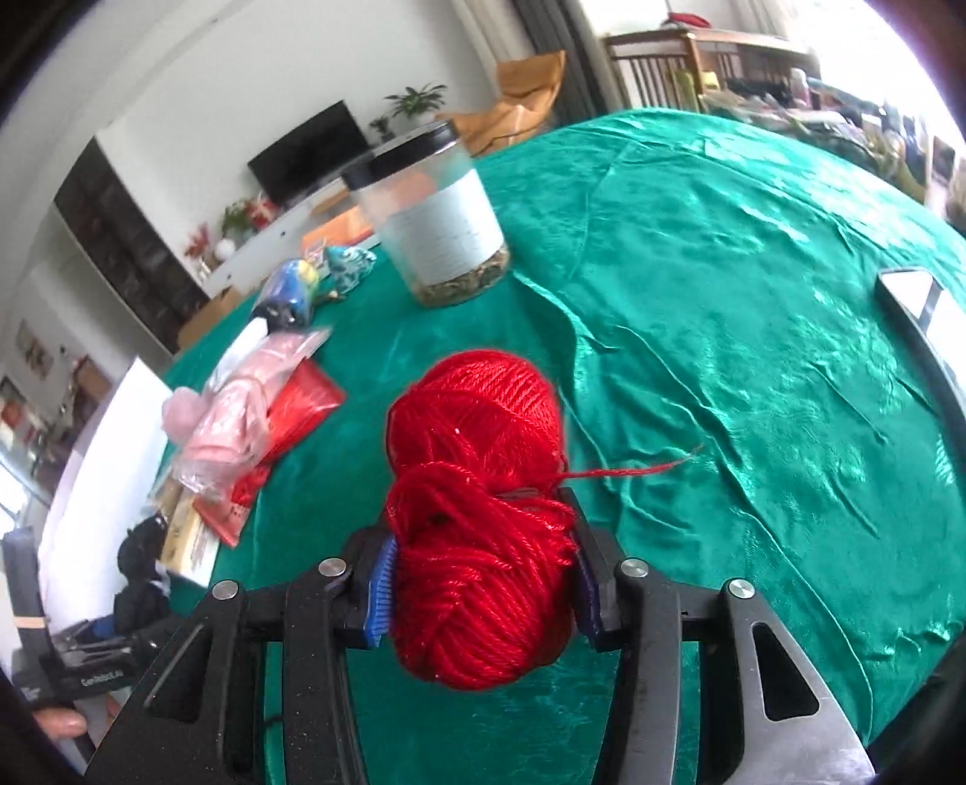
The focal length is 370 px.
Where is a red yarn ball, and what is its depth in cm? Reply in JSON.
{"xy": [476, 514], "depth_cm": 9.1}
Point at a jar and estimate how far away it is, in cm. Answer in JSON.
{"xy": [440, 211], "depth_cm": 20.6}
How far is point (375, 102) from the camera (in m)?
2.006
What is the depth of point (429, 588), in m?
0.081
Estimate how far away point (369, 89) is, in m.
1.922
